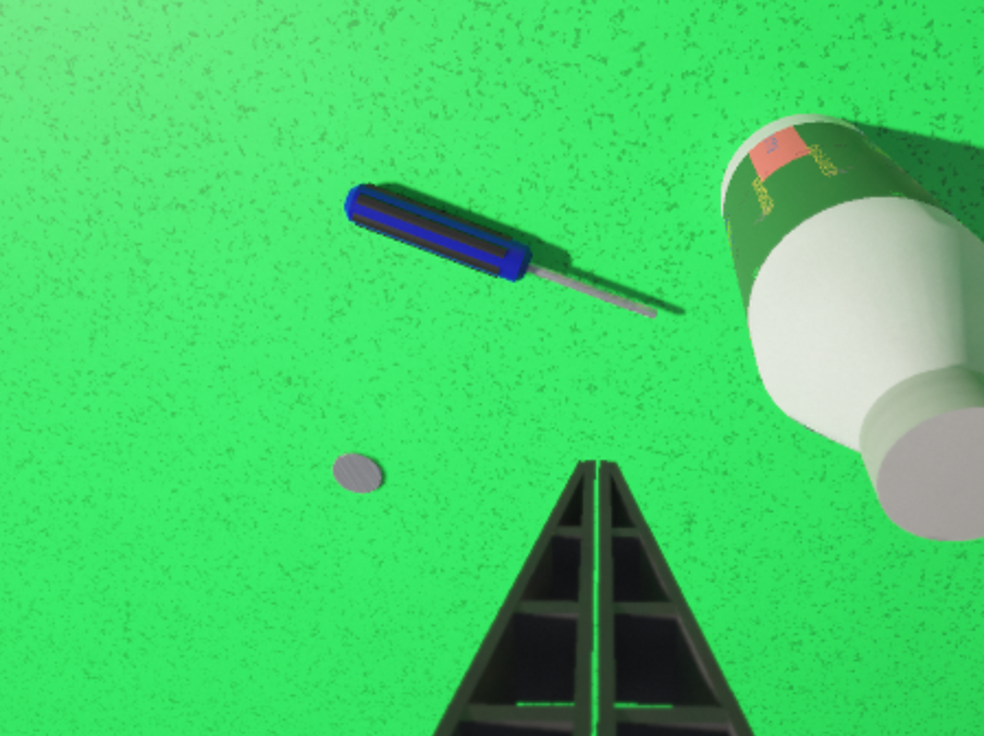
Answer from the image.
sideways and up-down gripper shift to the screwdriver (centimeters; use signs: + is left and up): 5.3, 1.2
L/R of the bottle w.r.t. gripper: right
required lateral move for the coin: left
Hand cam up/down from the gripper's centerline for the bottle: up
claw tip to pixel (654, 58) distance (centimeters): 16.7
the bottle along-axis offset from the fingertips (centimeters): 0.6
